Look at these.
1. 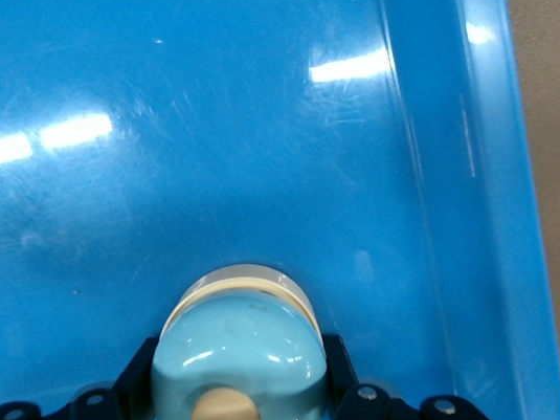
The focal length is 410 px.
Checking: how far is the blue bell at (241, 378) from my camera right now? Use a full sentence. Seen from the camera, the blue bell at (241, 378) lies at a depth of 11.4 cm.
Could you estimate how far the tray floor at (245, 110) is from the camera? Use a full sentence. In camera coordinates, the tray floor at (245, 110) has a depth of 14.1 cm.
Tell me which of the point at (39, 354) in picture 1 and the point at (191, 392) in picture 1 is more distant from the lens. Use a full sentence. Of the point at (39, 354) in picture 1 and the point at (191, 392) in picture 1, the camera is farther from the point at (39, 354) in picture 1.
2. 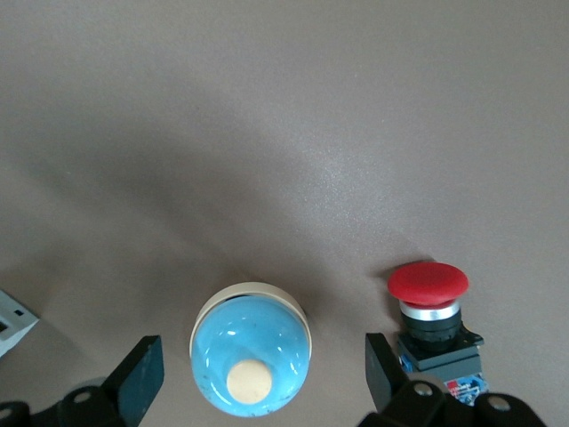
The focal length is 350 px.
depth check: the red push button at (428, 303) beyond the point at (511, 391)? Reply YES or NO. NO
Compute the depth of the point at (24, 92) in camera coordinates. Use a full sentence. Along the camera's viewing axis, the point at (24, 92) is 16.3 cm out.
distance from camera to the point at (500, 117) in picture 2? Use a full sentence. The point at (500, 117) in picture 2 has a depth from the camera of 18.3 cm.
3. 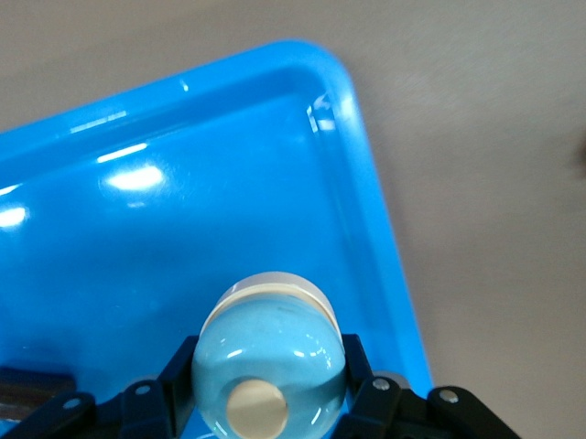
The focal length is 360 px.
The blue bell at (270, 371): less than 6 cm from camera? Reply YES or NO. NO
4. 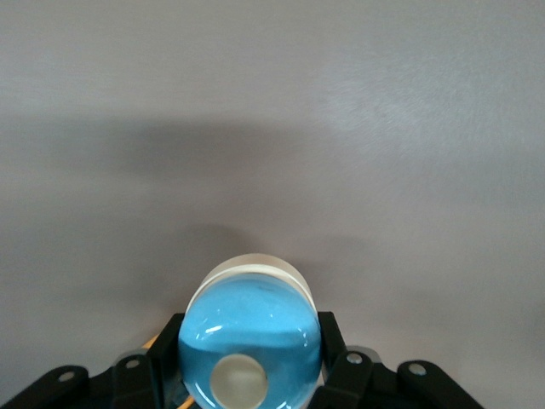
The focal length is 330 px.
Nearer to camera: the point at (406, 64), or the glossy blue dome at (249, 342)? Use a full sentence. Checking the point at (406, 64) against the glossy blue dome at (249, 342), the one with less depth is the glossy blue dome at (249, 342).
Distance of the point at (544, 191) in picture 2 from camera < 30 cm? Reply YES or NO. YES
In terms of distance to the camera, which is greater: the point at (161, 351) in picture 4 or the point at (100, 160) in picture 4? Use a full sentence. Of the point at (161, 351) in picture 4 and the point at (100, 160) in picture 4, the one with the larger depth is the point at (100, 160) in picture 4.
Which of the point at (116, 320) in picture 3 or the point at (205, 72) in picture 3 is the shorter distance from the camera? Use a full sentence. Of the point at (116, 320) in picture 3 and the point at (205, 72) in picture 3, nearest the camera position is the point at (205, 72) in picture 3.
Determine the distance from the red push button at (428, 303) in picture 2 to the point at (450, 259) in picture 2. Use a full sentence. The segment joining the red push button at (428, 303) in picture 2 and the point at (450, 259) in picture 2 has a length of 4.3 cm.
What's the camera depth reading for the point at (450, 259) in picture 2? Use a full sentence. The point at (450, 259) in picture 2 has a depth from the camera of 19.1 cm.
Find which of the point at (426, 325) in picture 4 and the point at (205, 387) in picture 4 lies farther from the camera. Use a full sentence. As for the point at (426, 325) in picture 4 and the point at (205, 387) in picture 4, the farther away is the point at (426, 325) in picture 4.
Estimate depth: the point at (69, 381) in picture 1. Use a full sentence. The estimated depth of the point at (69, 381) in picture 1 from the camera is 15.7 cm.
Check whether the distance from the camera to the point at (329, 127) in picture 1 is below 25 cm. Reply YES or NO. YES
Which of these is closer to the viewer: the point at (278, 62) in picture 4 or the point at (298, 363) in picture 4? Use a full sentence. Of the point at (278, 62) in picture 4 and the point at (298, 363) in picture 4, nearest the camera position is the point at (298, 363) in picture 4.
